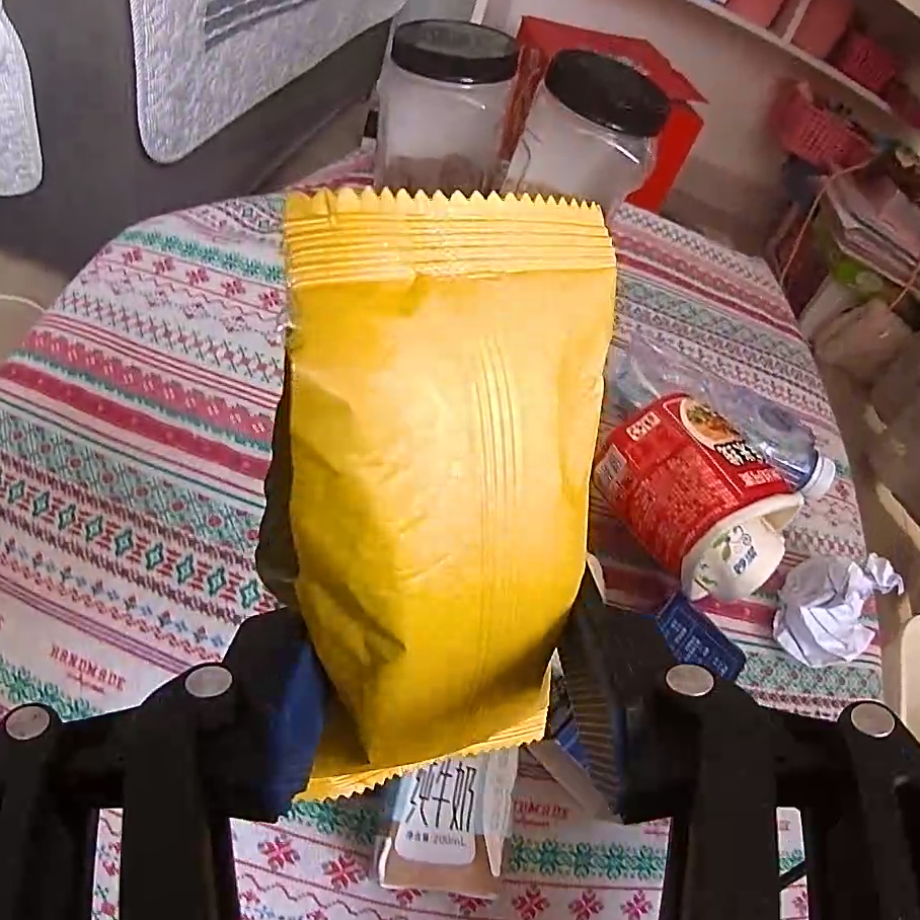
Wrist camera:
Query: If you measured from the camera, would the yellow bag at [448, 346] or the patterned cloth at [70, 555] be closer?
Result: The yellow bag.
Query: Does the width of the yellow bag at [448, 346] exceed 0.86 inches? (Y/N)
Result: Y.
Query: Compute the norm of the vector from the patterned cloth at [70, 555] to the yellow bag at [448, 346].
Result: 274 millimetres.
